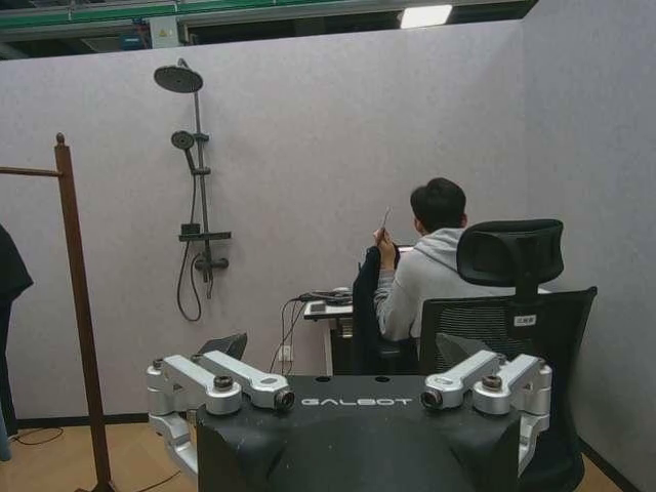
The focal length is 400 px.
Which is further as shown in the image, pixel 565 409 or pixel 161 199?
pixel 161 199

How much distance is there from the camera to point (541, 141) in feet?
6.788

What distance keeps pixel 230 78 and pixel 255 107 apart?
21.6 cm

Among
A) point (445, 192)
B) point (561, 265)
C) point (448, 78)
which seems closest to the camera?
point (561, 265)

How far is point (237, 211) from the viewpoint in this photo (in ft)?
7.607

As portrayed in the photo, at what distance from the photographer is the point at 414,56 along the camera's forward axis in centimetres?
221.6

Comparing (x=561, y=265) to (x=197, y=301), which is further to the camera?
(x=197, y=301)

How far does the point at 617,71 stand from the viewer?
1.512 m

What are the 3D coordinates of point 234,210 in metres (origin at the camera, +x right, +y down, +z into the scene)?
(-0.520, -0.225, 2.319)

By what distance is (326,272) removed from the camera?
91.69 inches

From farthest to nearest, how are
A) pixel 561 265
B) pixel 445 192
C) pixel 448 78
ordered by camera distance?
pixel 448 78
pixel 445 192
pixel 561 265

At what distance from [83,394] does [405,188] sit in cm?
228.3

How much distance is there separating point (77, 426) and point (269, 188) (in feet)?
6.149

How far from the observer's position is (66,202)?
150.6cm

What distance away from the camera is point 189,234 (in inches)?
86.70

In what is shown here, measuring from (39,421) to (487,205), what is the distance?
298.9 cm

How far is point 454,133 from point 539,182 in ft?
1.705

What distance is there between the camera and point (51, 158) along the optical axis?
7.619ft

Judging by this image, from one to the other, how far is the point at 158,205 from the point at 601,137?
221.1cm

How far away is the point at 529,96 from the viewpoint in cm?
216.0

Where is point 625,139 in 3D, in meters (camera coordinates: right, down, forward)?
(1.121, -0.411, 1.493)

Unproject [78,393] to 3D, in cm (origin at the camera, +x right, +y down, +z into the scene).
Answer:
(-150.6, 87.6, 244.2)

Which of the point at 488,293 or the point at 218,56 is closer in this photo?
the point at 488,293
